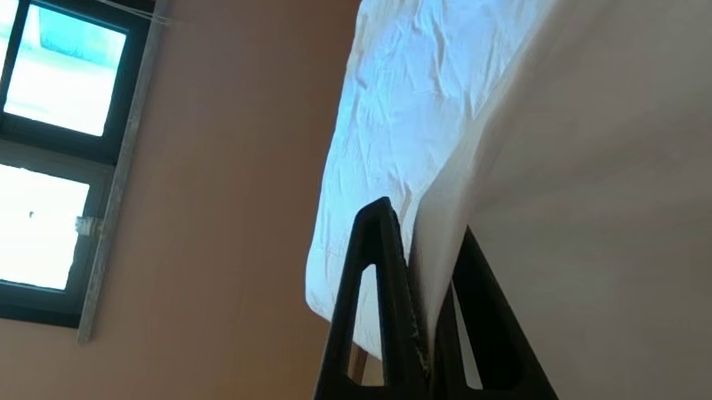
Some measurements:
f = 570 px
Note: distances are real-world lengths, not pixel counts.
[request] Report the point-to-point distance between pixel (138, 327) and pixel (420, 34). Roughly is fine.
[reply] 1.5 metres.
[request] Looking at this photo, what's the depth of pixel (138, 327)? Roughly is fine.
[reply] 2.0 metres.
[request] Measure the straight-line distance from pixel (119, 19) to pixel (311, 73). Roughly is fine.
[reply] 0.7 metres.
